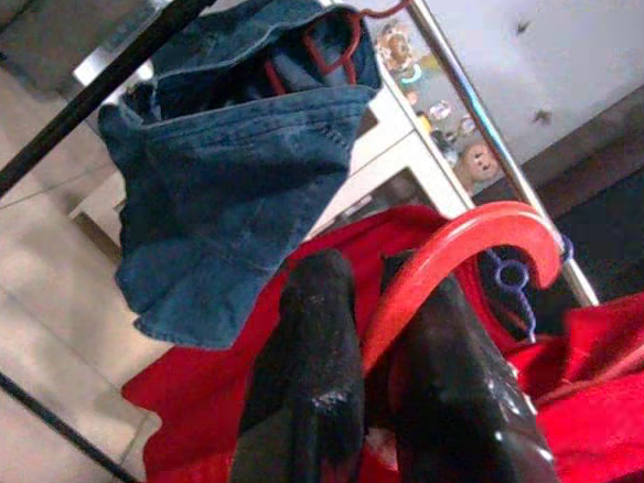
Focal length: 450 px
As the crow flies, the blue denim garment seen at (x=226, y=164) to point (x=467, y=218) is 0.405 m.
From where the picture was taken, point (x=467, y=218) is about 0.068 m away.
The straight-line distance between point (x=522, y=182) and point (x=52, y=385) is 0.902 m.
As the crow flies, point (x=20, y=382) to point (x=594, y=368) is 0.913 m.
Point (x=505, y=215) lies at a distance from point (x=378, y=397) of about 0.035 m.
